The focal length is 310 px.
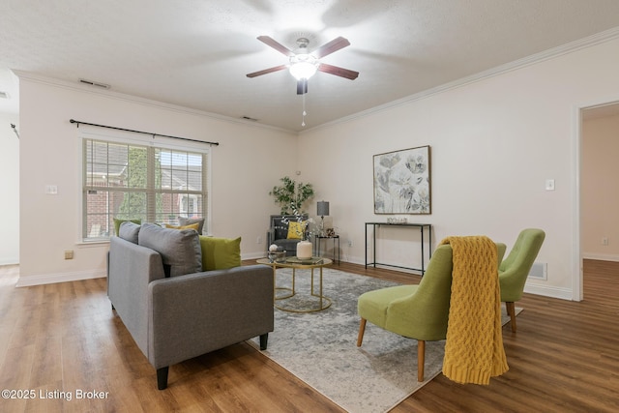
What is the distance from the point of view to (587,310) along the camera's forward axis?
3055mm

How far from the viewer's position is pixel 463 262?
5.34ft

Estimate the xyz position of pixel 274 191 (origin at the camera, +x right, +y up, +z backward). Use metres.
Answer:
(-0.77, 0.34, -6.68)

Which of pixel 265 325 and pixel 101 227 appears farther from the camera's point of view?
pixel 101 227

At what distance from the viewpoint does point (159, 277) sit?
181cm

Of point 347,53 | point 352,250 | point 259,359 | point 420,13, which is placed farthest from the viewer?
point 352,250

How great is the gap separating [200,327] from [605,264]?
6977 mm

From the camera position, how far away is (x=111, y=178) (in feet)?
15.8

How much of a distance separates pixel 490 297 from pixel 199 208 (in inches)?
200

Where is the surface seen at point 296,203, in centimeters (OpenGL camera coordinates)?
(-28, 6, -671)

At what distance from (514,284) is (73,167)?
18.2 feet

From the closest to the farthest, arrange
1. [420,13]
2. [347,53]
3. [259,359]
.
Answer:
[259,359]
[420,13]
[347,53]

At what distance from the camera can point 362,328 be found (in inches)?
89.1

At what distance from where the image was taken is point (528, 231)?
2682mm

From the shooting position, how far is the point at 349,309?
309cm

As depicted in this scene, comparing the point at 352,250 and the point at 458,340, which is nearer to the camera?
the point at 458,340

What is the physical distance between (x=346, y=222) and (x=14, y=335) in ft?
15.6

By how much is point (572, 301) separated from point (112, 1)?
5417 mm

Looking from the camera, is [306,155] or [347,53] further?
[306,155]

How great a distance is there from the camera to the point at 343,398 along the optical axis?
165 cm

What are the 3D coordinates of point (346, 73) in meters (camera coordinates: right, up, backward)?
(0.39, 1.40, -3.26)

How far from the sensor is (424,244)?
4812 millimetres

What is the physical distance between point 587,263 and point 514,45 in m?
4.55
